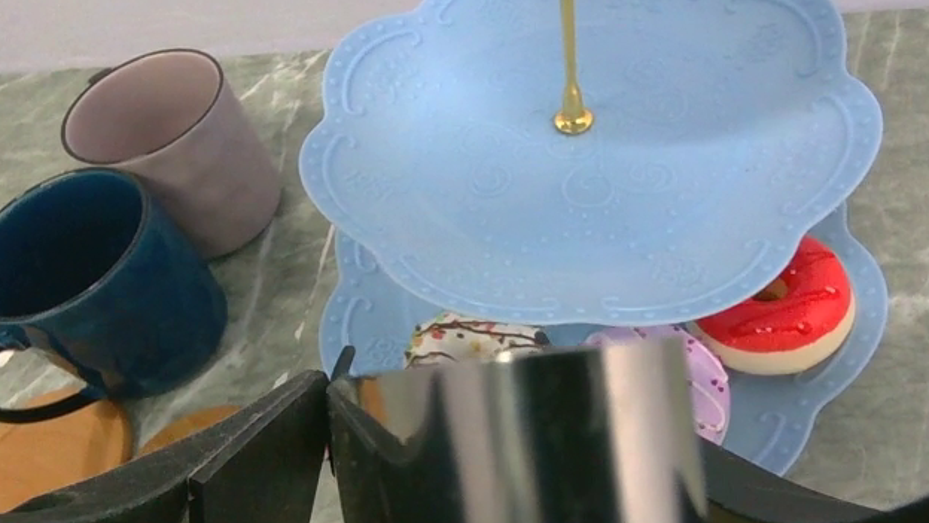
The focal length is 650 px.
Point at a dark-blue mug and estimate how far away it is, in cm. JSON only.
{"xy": [127, 309], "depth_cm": 28.6}
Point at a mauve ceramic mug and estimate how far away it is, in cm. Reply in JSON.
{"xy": [154, 124], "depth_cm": 37.4}
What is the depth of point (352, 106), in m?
0.260
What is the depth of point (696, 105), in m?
0.243
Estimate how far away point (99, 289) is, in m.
0.270
